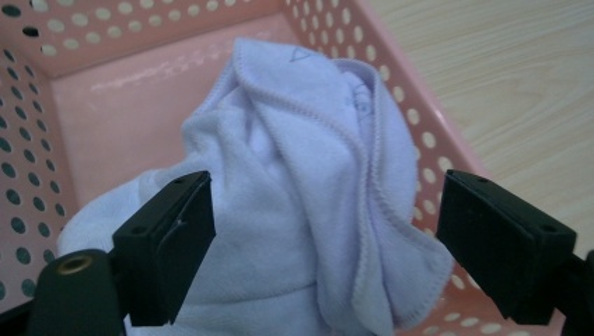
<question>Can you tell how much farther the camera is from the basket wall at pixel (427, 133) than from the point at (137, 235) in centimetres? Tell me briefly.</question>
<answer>The basket wall at pixel (427, 133) is farther by 9.3 centimetres.</answer>
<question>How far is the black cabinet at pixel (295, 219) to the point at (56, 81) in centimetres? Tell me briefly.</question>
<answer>I can't tell, because I don't see any black cabinet.</answer>
